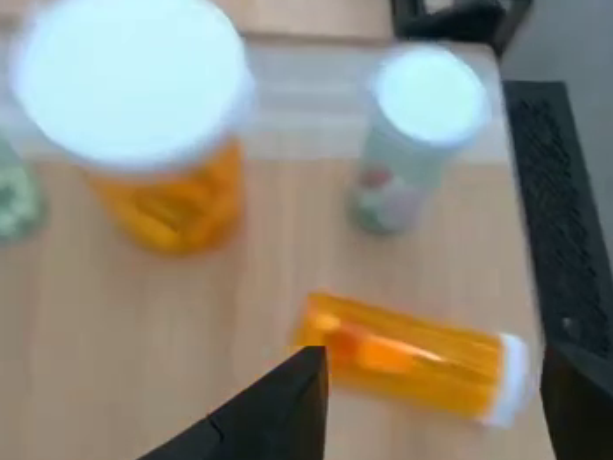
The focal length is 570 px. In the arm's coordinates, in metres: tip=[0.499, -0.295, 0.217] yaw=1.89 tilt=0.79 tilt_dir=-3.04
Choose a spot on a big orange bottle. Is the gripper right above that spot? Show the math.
Big orange bottle: pixel (148, 120)
Going straight down, the gripper lands at: (373, 416)
Offset right in the picture: about -0.058 m
Offset up in the picture: about 0.042 m
Picture right, in the arm's axes = (cos(yaw), sin(yaw)) = (cos(1.89), sin(1.89)) = (-0.314, 0.949)
Picture up, in the arm's axes = (-sin(yaw), cos(yaw)) = (-0.949, -0.314)
Move = offset right * picture right + offset up * picture up = -0.058 * (-0.314, 0.949) + 0.042 * (-0.949, -0.314) = (-0.022, -0.068) m
Goal = tip + move = (0.499, -0.295) + (-0.022, -0.068) = (0.477, -0.363) m
Distance to move = sqrt((-0.022)^2 + (-0.068)^2) = 0.071 m
Lined up (within 0.02 m)? 0.071 >= 0.02, so no
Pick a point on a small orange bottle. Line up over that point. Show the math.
Small orange bottle: pixel (410, 355)
Going straight down, the gripper lands at: (373, 416)
Offset right in the picture: about 0.010 m
Offset up in the picture: about 0.018 m
Picture right, in the arm's axes = (cos(yaw), sin(yaw)) = (cos(1.89), sin(1.89)) = (-0.314, 0.949)
Picture up, in the arm's axes = (-sin(yaw), cos(yaw)) = (-0.949, -0.314)
Move = offset right * picture right + offset up * picture up = 0.010 * (-0.314, 0.949) + 0.018 * (-0.949, -0.314) = (-0.020, 0.004) m
Goal = tip + move = (0.499, -0.295) + (-0.020, 0.004) = (0.479, -0.291) m
Distance to move = sqrt((-0.020)^2 + 0.004^2) = 0.02040 m
Lined up before moving (within 0.02 m)? 0.02040 >= 0.02, so no
